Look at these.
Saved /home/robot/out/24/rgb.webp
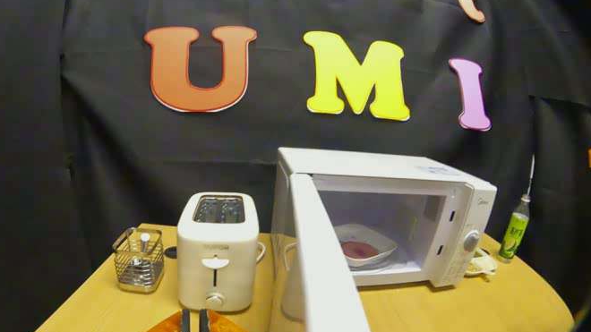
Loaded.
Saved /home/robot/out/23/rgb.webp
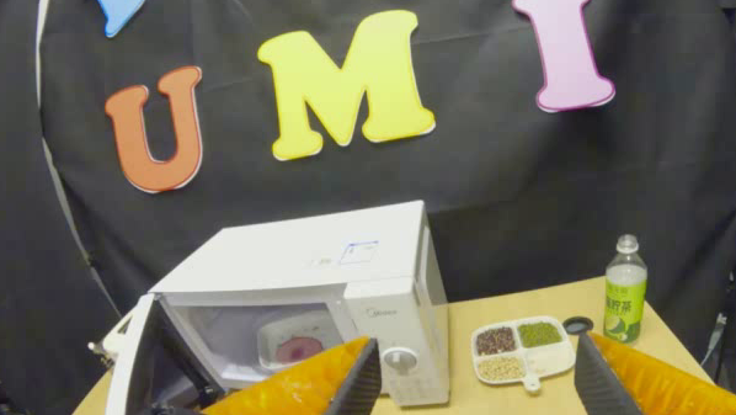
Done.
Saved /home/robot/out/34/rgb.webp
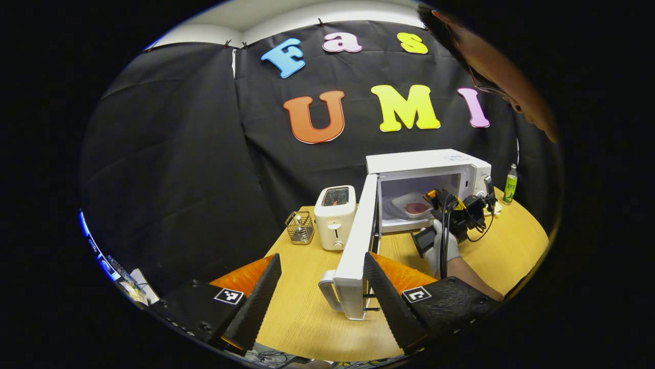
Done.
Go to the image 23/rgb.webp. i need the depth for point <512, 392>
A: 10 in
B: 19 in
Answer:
B
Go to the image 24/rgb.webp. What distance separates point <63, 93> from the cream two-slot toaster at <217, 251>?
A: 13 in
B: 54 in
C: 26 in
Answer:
C
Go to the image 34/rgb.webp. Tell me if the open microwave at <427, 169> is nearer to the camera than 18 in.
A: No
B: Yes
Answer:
B
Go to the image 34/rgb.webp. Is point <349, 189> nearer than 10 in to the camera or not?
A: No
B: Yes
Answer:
A
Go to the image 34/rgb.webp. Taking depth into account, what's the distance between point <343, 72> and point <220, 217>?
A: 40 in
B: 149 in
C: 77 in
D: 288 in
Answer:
A
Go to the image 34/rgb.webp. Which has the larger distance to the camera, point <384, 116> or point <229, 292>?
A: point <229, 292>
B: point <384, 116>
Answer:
B
